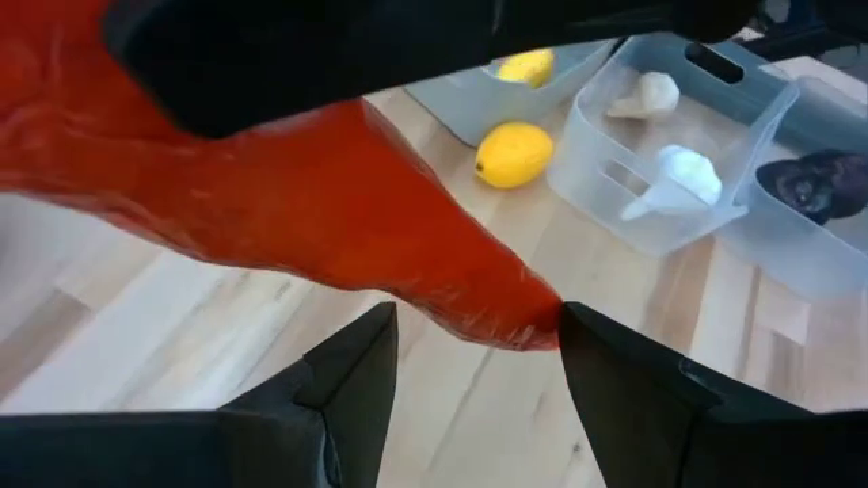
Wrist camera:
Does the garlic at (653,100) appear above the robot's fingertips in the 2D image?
yes
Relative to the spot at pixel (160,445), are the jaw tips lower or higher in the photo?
higher
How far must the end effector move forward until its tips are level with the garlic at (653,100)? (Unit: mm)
approx. 323 mm
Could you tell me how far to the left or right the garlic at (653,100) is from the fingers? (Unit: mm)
184 mm to the right
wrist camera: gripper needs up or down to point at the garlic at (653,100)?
up
